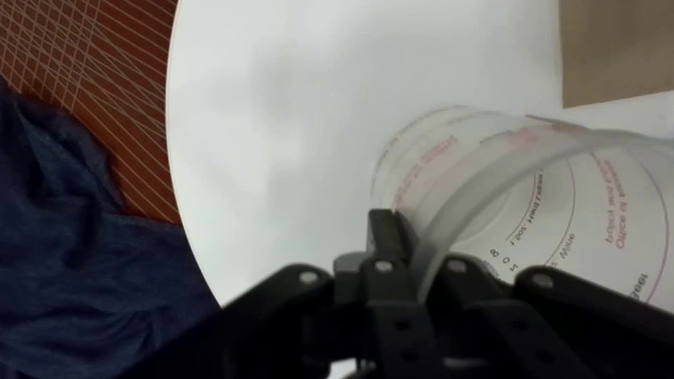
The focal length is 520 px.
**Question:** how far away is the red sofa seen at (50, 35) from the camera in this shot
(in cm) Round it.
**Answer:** 60 centimeters.

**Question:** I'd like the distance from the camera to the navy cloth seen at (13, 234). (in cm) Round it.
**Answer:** 62 centimeters.

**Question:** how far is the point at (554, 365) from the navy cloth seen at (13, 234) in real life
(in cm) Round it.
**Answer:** 69 centimeters.

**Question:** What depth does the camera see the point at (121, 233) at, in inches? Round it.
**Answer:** 26 inches.

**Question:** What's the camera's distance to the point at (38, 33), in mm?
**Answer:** 601 millimeters.

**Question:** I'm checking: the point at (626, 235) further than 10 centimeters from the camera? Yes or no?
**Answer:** Yes.

